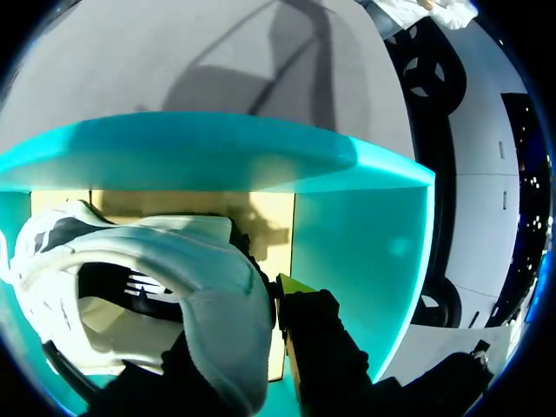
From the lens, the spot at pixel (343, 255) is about 111 millimetres away.
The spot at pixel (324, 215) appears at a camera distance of 135 millimetres.
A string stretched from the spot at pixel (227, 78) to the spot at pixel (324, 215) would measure 170 millimetres.
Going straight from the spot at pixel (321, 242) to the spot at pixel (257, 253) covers 67 millimetres.
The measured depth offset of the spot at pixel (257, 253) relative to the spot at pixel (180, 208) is 26 millimetres.
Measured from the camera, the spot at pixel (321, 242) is 136 millimetres away.
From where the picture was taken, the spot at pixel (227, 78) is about 158 millimetres away.
